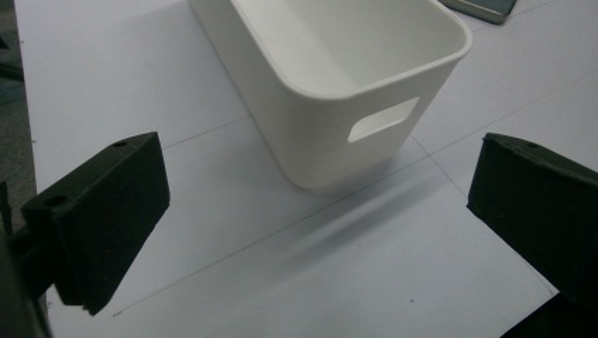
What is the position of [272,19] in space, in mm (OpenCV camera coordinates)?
(-25, -145, 295)

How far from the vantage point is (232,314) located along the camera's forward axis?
16.4 cm

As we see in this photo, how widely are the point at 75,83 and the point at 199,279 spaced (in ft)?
0.65

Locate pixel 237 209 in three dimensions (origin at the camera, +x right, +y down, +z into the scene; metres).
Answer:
(-0.039, 0.026, 0.196)

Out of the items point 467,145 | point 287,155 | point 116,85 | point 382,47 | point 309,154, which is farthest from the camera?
point 116,85

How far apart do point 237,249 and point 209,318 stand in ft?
0.13

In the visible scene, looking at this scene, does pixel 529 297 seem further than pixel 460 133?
No

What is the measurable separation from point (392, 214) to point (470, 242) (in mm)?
49

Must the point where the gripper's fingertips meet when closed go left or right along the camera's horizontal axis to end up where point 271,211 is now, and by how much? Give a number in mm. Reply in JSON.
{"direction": "left", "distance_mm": 22}

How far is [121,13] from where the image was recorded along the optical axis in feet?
0.98

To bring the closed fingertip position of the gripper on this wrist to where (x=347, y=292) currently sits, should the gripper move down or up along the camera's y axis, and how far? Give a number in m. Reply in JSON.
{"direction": "down", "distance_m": 0.074}

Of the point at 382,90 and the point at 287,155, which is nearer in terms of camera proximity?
the point at 382,90

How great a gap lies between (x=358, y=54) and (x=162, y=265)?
198 mm

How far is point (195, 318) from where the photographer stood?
16.3 cm

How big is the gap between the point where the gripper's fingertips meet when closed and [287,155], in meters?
0.07

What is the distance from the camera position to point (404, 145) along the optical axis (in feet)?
0.73

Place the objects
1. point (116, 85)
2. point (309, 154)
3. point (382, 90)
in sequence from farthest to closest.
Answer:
point (116, 85) → point (309, 154) → point (382, 90)

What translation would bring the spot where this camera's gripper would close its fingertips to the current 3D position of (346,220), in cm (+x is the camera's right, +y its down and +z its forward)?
(2.5, 3.7, 8.6)

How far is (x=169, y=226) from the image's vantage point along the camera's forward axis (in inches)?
7.46

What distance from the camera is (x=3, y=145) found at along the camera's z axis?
3.353 ft

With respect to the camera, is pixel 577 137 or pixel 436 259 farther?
pixel 577 137

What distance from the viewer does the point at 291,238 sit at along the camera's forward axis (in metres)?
0.19

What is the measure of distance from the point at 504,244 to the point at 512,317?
0.04 meters

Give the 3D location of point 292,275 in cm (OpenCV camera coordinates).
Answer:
(-0.4, 6.1, 17.5)

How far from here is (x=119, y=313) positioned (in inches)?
6.45

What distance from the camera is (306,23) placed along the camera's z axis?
0.28 m

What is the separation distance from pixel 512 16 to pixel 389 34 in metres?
0.21
